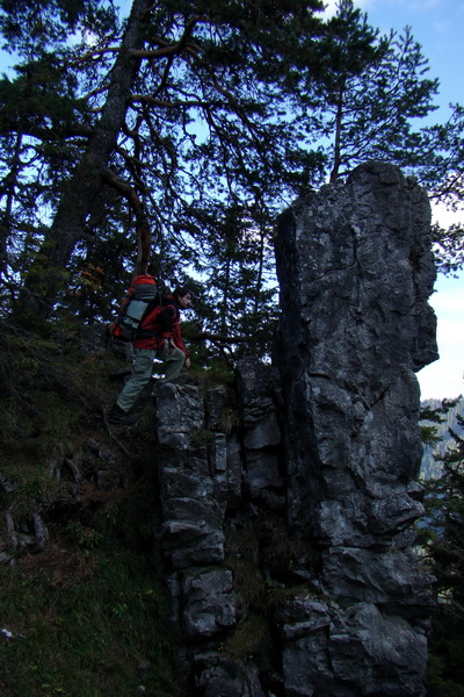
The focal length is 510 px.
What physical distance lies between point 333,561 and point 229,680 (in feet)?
5.97

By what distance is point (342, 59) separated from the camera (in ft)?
30.2

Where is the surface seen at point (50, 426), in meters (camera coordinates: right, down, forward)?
(-2.59, 1.12, 7.28)

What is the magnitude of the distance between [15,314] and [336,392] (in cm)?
503

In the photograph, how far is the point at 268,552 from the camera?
269 inches

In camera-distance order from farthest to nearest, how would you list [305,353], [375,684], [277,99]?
[277,99] → [305,353] → [375,684]

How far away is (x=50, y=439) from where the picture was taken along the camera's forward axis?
277 inches

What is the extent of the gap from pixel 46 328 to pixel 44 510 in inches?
114

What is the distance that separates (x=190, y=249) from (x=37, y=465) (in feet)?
20.3

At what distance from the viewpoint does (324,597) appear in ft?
20.5

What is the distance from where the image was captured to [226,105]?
11078mm

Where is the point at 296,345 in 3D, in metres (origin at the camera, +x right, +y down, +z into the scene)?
(0.95, -0.04, 7.48)

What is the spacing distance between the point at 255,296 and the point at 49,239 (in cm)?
531

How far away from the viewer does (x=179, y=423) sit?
22.8 feet

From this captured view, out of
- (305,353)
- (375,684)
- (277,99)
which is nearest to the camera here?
(375,684)

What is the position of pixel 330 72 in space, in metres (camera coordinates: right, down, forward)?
(1.80, -5.07, 9.38)

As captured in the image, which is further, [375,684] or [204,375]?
[204,375]

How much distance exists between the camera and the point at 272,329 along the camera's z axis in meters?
10.7

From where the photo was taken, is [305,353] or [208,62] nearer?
[305,353]

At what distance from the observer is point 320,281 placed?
7383 mm

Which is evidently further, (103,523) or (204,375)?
(204,375)

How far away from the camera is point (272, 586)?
657 centimetres

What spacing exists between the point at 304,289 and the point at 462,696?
6.18 metres
